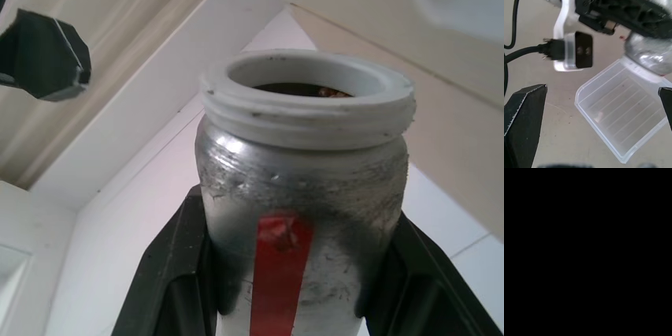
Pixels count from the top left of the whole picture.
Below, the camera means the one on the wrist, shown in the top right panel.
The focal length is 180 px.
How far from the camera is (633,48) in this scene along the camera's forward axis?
0.514 ft

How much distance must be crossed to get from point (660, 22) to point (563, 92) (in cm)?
19.0

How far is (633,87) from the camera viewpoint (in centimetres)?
27.1

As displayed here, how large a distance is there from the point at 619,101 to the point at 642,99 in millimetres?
33

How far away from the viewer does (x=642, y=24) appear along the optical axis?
137 mm

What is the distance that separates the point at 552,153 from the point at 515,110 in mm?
194

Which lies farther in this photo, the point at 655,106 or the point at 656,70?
the point at 655,106

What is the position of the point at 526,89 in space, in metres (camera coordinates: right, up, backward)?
(-0.029, -0.002, -0.086)

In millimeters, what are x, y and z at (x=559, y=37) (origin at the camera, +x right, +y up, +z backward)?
(-28, 46, -178)

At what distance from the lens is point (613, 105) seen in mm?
261

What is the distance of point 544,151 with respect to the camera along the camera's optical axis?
0.806 ft

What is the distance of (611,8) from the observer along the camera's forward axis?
14.5 cm

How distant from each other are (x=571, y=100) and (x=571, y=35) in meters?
0.125

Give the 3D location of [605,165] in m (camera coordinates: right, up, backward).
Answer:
(0.021, -0.097, -0.221)

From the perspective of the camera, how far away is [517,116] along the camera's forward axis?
66mm

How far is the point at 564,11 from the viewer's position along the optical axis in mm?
169

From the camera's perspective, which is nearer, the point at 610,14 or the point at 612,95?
the point at 610,14

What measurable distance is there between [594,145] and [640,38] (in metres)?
0.150

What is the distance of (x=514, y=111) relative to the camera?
66mm

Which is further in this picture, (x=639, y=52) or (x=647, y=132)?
(x=647, y=132)

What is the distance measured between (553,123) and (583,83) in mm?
75
